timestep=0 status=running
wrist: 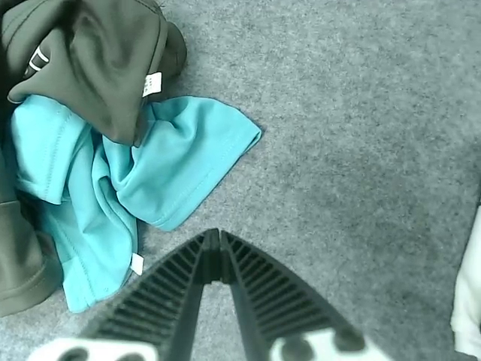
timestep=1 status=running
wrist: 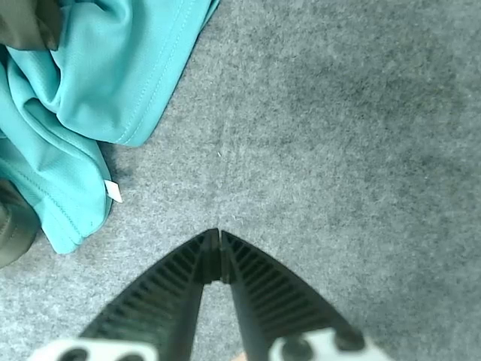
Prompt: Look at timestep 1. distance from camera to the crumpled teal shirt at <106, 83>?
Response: Around 0.192 m.

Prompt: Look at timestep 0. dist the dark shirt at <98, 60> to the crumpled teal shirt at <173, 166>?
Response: approx 0.084 m

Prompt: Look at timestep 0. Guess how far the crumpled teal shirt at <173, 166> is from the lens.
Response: 0.250 m.

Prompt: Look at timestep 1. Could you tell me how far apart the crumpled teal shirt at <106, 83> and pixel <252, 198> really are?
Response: roughly 0.113 m

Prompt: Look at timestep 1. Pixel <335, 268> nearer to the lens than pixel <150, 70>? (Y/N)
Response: N.

